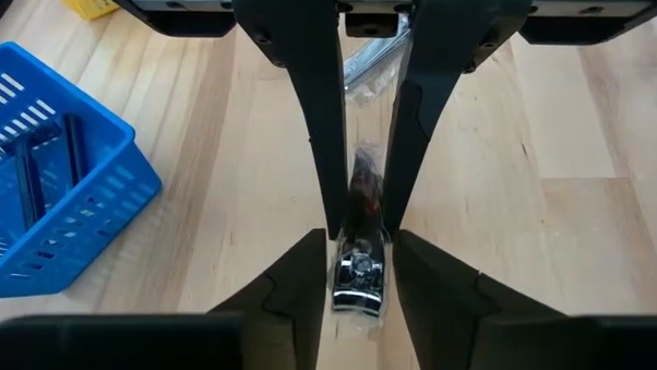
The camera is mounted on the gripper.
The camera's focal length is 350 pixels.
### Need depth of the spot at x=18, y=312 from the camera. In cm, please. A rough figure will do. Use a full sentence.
The spot at x=18, y=312 appears at a camera distance of 21cm.

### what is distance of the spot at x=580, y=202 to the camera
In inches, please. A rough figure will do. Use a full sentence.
Seen from the camera, the spot at x=580, y=202 lies at a depth of 8in.

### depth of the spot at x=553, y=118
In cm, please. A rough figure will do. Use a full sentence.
The spot at x=553, y=118 appears at a camera distance of 22cm.

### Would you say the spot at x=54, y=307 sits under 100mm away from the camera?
No.

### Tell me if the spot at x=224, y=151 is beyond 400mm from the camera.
No.

